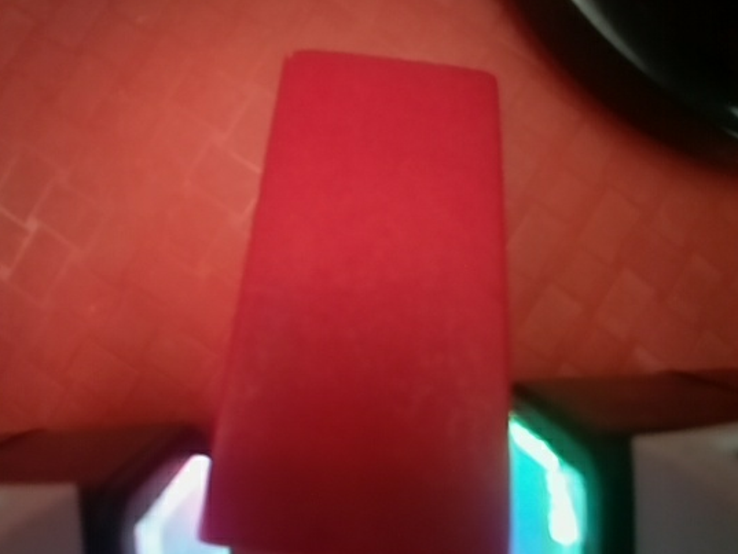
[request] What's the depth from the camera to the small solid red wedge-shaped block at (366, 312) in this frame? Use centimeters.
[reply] 5 cm.
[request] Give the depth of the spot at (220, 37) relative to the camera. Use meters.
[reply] Close to 0.06 m.
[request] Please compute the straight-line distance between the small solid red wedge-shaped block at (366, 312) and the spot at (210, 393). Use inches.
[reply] roughly 1 in
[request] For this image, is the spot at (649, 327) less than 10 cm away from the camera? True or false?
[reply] True
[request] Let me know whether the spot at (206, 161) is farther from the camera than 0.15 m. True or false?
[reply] False
